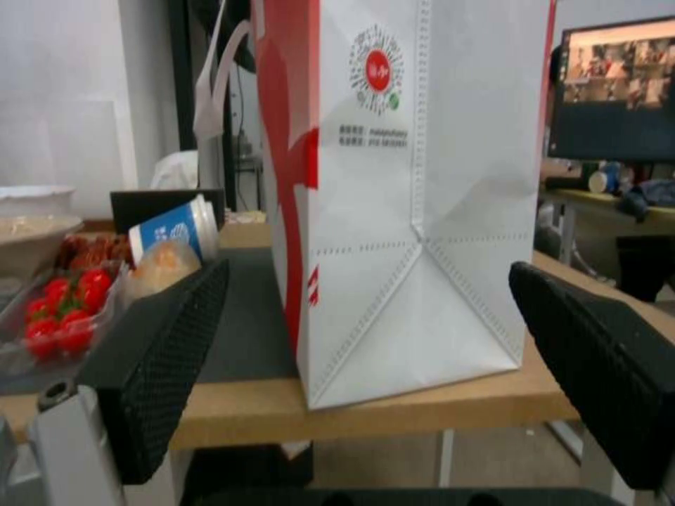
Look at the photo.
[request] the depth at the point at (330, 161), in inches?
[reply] 8.6 in
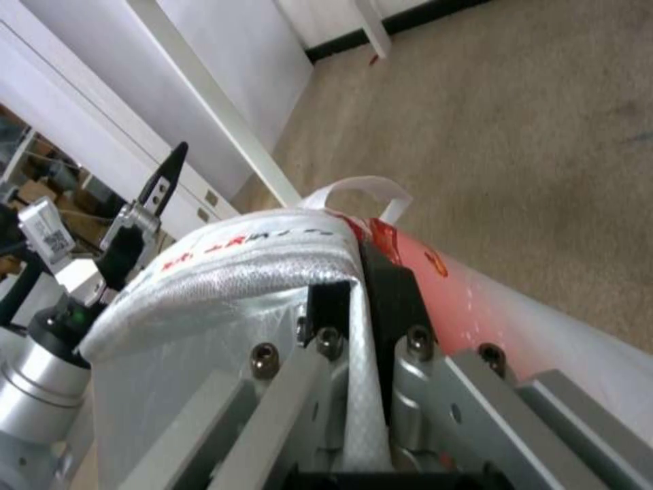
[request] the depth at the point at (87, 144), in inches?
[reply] 40.7 in
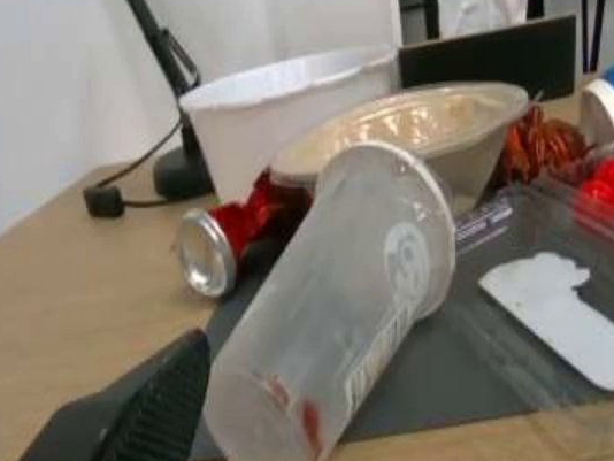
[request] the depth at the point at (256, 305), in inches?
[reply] 9.7 in
